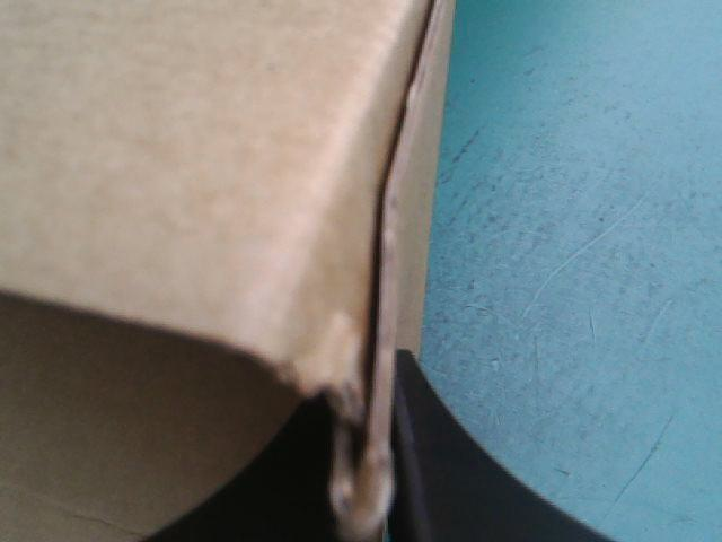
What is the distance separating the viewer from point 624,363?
243mm

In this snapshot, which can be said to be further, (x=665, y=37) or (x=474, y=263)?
(x=665, y=37)

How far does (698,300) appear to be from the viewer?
0.253 metres

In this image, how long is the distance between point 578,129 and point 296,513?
0.288m

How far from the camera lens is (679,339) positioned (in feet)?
0.806

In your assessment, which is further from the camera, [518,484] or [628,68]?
[628,68]

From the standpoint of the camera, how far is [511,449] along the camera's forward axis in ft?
0.751

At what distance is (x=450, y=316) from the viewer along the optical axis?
0.259 m

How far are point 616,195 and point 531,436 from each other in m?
0.130

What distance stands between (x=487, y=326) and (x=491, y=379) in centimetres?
2.4

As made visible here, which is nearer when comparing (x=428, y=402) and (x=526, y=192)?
(x=428, y=402)

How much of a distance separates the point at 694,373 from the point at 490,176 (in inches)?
5.10

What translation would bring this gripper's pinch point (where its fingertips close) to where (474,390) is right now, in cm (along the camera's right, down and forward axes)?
(4.8, 3.1, 11.9)

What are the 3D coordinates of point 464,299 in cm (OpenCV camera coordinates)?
(4.9, 2.6, 26.3)

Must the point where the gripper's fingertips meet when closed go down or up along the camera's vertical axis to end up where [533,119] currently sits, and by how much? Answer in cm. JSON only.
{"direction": "up", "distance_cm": 10.2}

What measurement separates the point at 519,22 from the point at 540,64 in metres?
0.038

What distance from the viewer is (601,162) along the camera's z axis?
295 mm

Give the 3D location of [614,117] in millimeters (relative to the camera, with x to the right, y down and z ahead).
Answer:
(139, -70, 308)

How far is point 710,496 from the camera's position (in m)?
0.215

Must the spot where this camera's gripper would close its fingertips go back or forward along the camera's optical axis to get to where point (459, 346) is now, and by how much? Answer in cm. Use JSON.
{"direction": "forward", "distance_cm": 12.9}

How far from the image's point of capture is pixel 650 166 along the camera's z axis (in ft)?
0.953

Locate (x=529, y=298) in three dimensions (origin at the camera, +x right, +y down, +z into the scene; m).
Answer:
(0.079, 0.025, 0.261)

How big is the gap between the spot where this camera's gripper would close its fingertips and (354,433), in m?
0.034

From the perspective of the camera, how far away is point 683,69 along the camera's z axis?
320mm

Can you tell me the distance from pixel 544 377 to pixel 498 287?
0.046m

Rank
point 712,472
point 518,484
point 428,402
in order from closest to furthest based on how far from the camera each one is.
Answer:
point 518,484 < point 428,402 < point 712,472

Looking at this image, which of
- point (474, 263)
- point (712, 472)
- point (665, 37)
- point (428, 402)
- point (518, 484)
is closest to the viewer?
point (518, 484)
